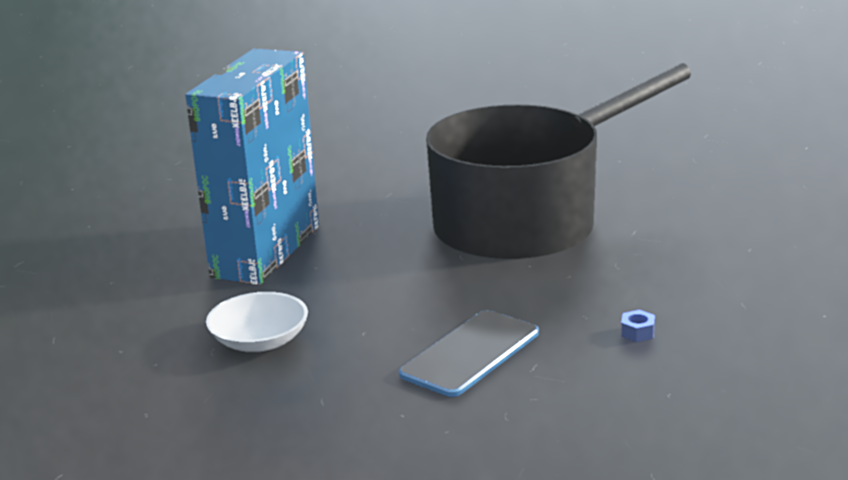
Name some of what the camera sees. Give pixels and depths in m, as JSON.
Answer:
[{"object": "box", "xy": [253, 163], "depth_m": 1.446}, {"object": "phone", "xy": [468, 353], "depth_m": 1.323}]

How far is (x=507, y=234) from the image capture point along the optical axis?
1509 millimetres

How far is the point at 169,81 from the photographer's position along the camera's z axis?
215.1cm

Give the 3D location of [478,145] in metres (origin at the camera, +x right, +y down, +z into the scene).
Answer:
(0.068, -0.118, 1.661)

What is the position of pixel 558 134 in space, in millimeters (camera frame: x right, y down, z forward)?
(166, -130, 1638)

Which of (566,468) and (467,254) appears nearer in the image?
(566,468)

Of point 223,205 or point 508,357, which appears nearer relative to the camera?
point 508,357

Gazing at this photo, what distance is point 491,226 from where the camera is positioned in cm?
150.9

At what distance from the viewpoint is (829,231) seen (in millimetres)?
1548

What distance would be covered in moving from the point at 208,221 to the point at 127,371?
0.217m

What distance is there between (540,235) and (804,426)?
0.417 m

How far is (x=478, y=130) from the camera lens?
1.653 meters

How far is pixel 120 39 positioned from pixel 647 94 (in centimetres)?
111.4

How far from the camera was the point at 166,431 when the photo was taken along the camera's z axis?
123.8 centimetres

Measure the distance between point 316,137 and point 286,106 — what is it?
0.390m

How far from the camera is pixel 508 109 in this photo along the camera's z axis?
64.91 inches

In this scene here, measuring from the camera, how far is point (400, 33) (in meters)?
2.326

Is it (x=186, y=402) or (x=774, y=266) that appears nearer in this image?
(x=186, y=402)
